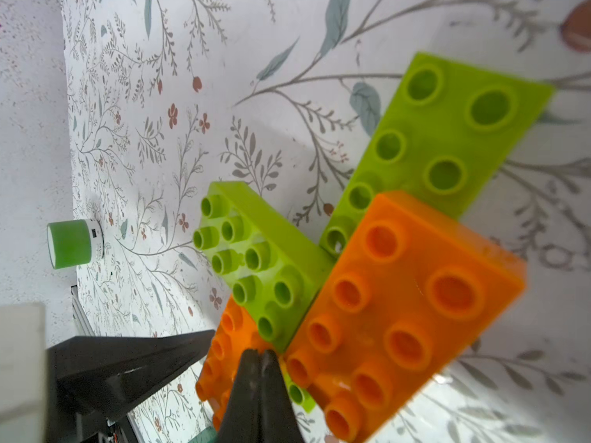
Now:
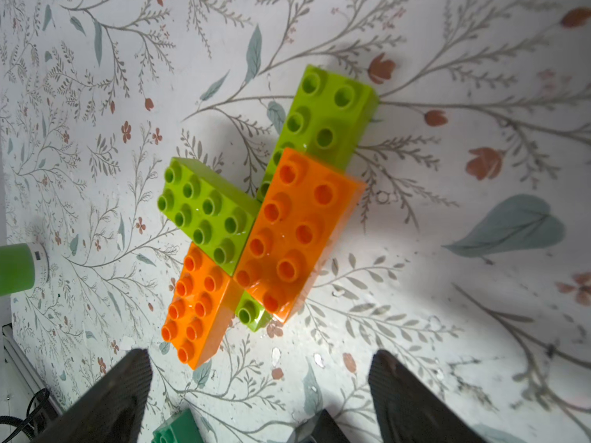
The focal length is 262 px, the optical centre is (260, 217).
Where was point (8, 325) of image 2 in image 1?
[75, 287]
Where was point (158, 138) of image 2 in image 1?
[205, 126]
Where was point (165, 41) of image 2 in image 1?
[219, 3]
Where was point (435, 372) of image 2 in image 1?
out of view
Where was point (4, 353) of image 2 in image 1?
[72, 310]
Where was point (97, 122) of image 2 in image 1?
[145, 103]
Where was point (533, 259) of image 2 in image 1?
out of view
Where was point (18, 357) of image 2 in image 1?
[82, 318]
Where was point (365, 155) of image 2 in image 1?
[527, 180]
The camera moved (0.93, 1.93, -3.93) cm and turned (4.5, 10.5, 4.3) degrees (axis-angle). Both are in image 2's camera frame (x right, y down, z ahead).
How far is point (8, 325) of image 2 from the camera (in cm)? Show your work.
Match in image 1: (75, 287)
Lens distortion: small, but non-square pixels can throw off triangulation
Estimated depth ≈ 55.8 cm
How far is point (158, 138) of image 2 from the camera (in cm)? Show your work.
Match in image 1: (205, 126)
Lens distortion: small, but non-square pixels can throw off triangulation
Estimated depth ≈ 21.2 cm
